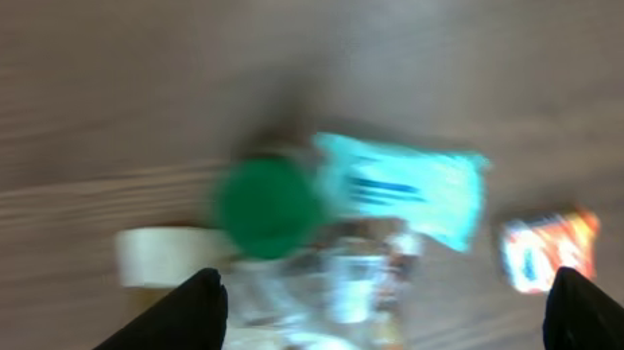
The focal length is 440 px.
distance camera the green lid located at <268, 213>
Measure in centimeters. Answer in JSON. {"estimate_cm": 25.6}
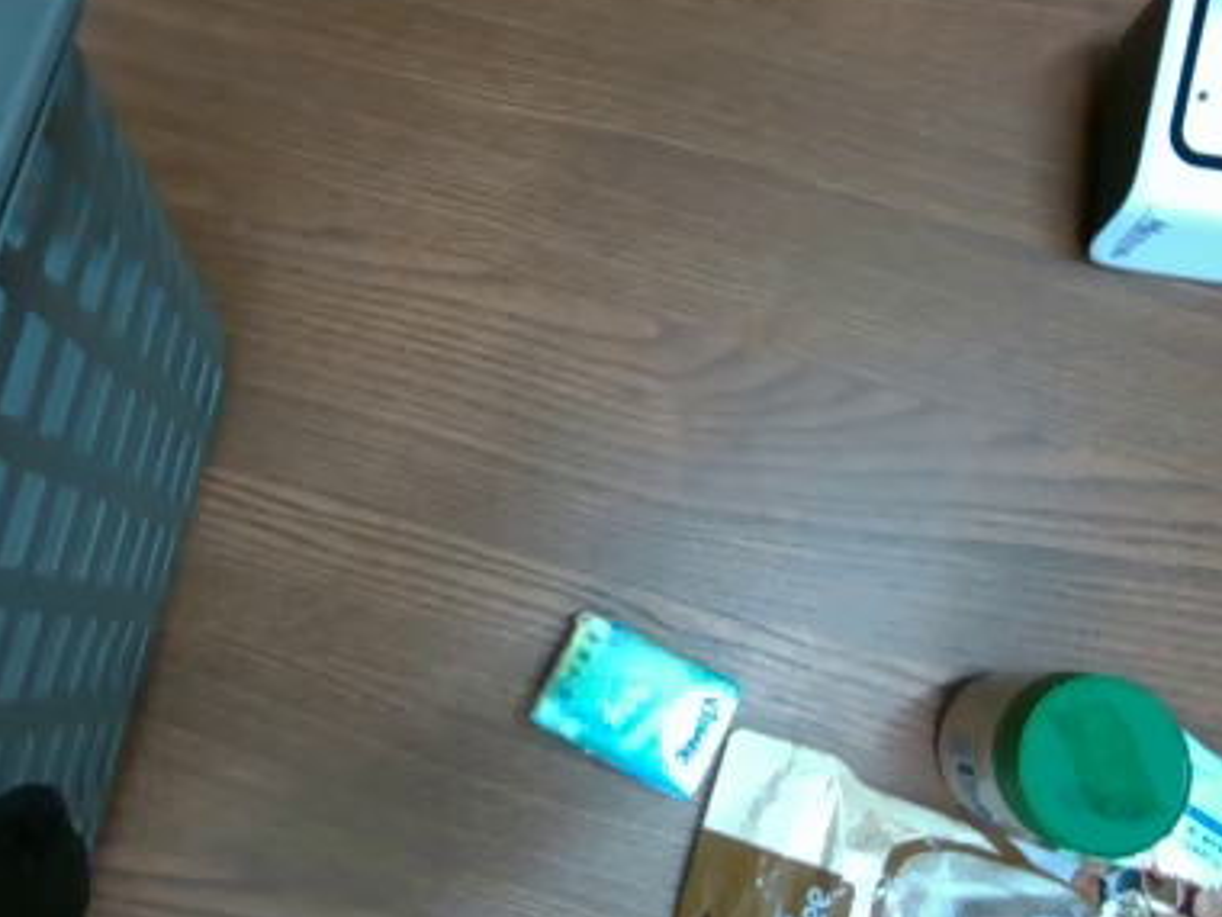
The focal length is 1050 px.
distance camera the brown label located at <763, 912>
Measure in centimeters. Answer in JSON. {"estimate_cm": 42.2}
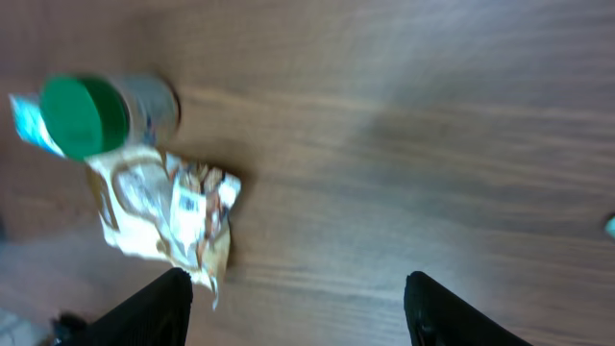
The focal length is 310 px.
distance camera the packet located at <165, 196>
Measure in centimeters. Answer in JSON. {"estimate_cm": 29.2}
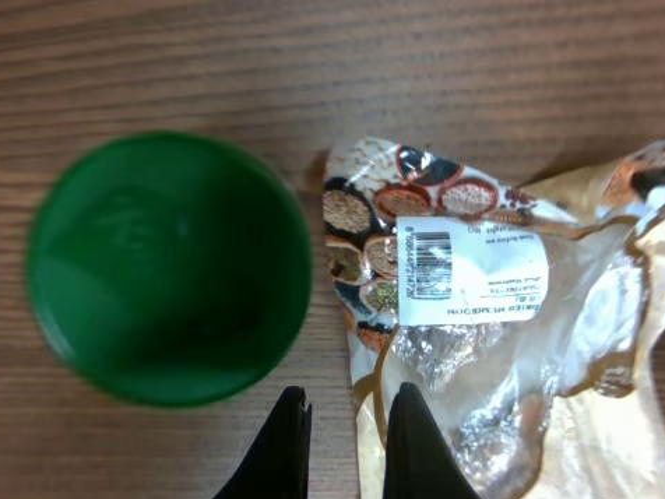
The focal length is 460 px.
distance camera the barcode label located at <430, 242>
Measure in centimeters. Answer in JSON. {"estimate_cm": 14.7}
